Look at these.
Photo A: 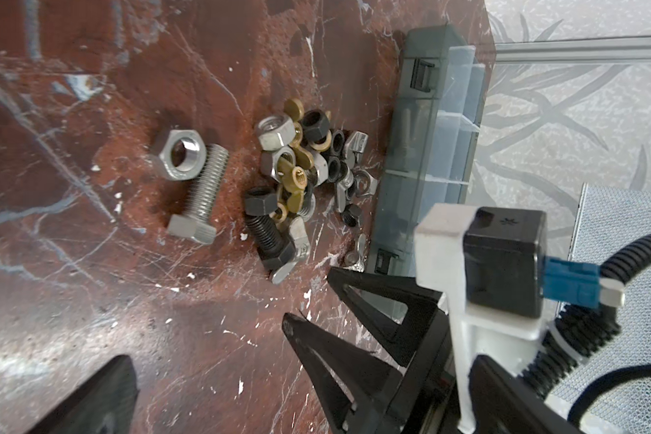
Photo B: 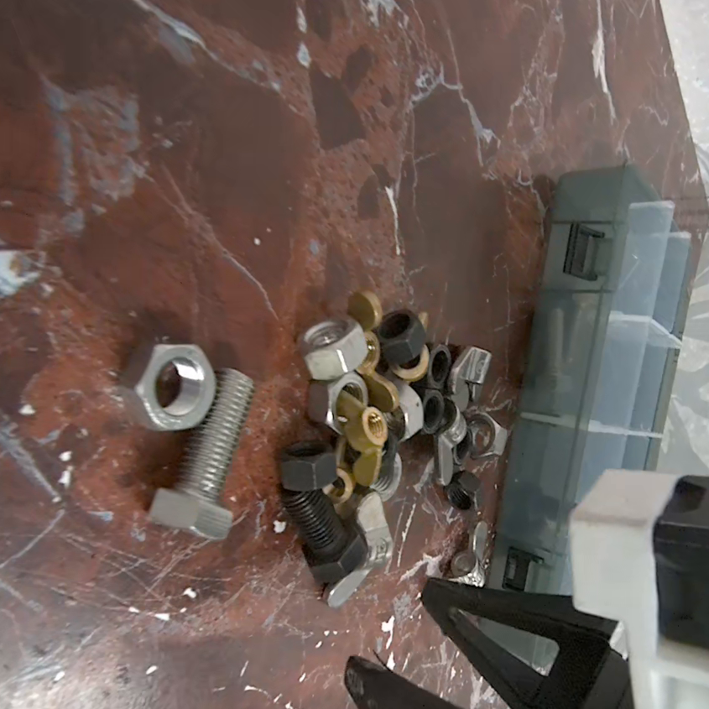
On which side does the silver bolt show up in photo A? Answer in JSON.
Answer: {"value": "left"}
